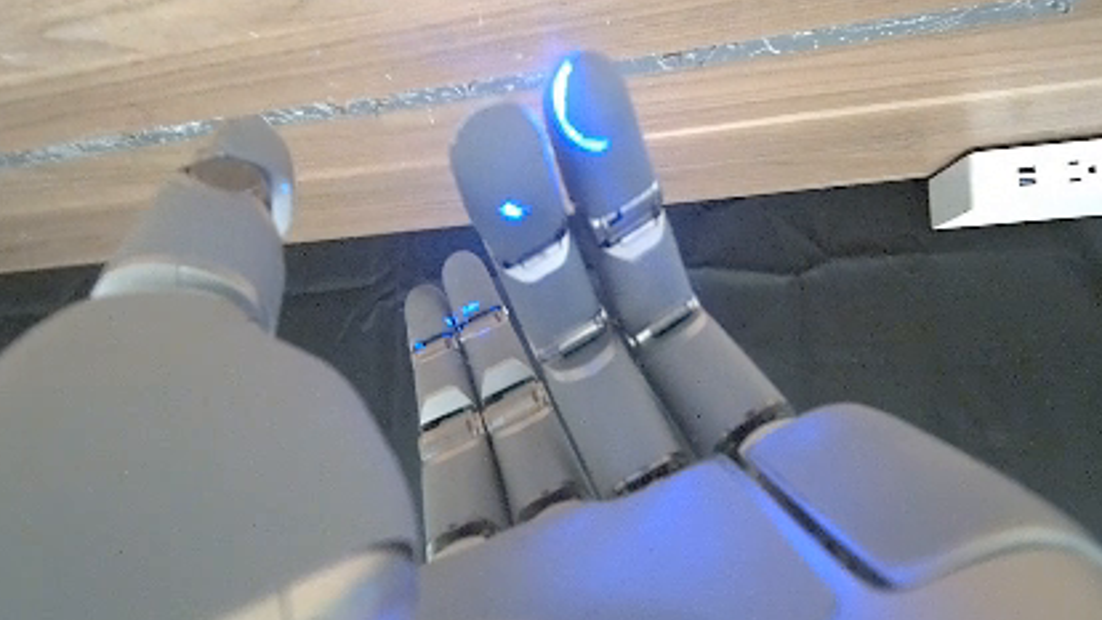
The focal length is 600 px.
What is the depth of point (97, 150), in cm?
38.1
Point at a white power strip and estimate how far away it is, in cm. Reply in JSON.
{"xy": [1055, 174], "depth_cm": 45.6}
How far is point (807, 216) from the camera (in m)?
0.55
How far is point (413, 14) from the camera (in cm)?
26.5
